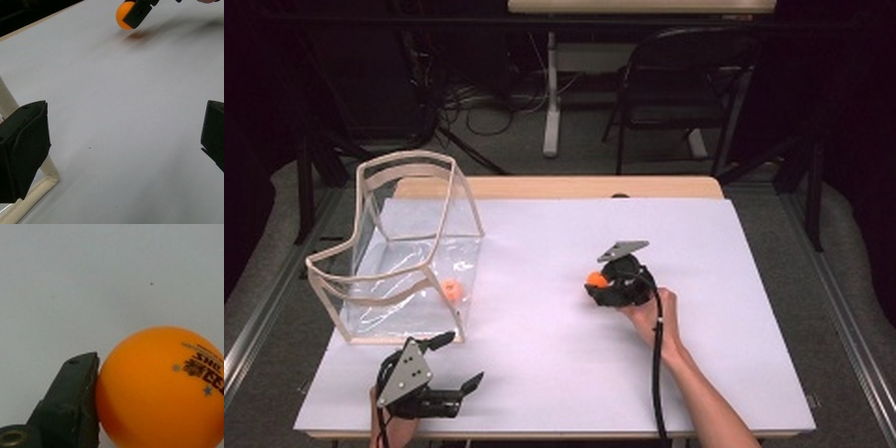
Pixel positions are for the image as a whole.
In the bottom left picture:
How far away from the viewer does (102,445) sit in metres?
0.121

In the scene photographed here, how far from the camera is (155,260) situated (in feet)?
0.556

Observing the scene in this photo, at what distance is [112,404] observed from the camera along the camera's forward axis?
76 mm

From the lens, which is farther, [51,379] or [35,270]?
[35,270]

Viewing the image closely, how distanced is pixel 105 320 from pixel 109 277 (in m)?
0.024

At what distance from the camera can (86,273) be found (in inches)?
6.55

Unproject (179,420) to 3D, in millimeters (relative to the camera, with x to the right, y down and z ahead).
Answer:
(14, 17, 68)

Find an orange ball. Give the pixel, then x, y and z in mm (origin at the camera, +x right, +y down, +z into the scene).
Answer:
[165, 397], at (11, 13, 68)

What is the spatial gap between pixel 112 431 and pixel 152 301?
89 mm

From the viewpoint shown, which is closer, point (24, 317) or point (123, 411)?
point (123, 411)

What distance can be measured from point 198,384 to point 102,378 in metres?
0.023

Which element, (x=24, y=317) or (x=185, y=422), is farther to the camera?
(x=24, y=317)

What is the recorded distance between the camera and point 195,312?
0.153 metres

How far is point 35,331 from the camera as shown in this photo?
0.494 feet

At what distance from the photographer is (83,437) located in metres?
0.073

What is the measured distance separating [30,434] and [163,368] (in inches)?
1.18

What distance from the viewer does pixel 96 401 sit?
83 millimetres

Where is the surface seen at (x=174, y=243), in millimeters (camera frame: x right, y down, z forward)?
(32, -47, 175)
